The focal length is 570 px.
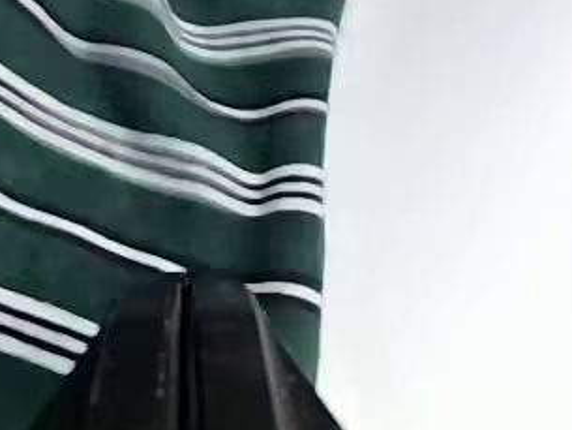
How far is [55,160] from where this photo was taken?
0.390 ft

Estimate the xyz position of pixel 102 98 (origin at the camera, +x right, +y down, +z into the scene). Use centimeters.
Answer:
(-4.3, -2.7, 12.9)

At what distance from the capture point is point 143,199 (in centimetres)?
12.1

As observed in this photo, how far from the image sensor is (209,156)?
5.12 inches

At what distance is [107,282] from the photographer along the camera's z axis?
4.35 inches

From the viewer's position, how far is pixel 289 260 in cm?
12.3

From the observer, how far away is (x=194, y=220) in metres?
0.122

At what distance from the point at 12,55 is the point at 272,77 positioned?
64 mm

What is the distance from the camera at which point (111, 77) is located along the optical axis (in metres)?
0.132

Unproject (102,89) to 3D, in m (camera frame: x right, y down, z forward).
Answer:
(-0.043, -0.030, 0.130)

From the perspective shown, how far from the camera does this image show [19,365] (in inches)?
4.06

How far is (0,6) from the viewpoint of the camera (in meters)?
0.129

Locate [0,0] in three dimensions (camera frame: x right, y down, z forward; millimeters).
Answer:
(-69, -52, 130)
